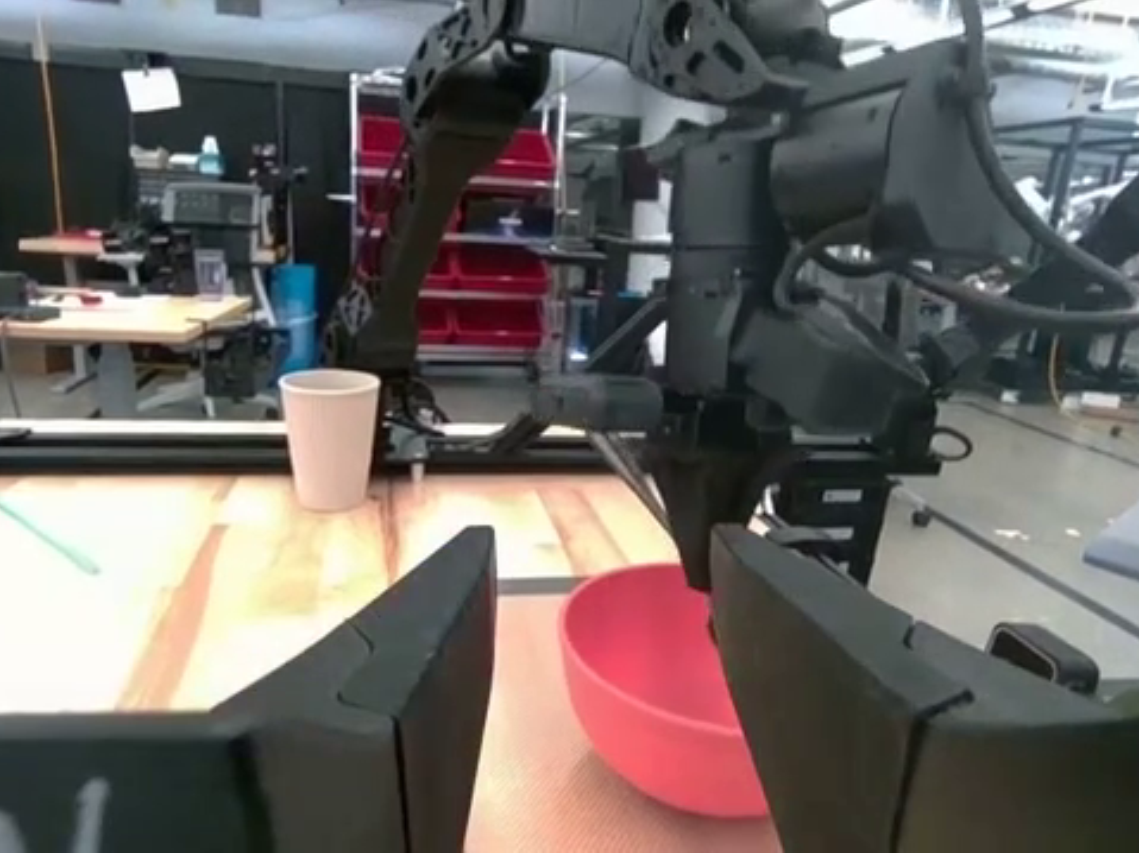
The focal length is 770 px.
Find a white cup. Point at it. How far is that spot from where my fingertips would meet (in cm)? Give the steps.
Where the fingertips would meet: at (610, 568), depth ≈ 11.0 cm
White cup: at (331, 438), depth ≈ 63.2 cm
Forward = object depth - fingertip depth = 63.2 - 11.0 = 52.2 cm
Right of the fingertips ≈ -18.0 cm
Down from the fingertips ≈ -1.5 cm
Total distance = √(forward² + right² + down²) = √(52.2² + (-18.0)² + (-1.5)²) = 55.2 cm
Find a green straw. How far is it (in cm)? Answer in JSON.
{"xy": [22, 521], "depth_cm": 59.4}
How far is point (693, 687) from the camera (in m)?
0.410
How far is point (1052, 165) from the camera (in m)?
4.545
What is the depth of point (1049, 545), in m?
2.926
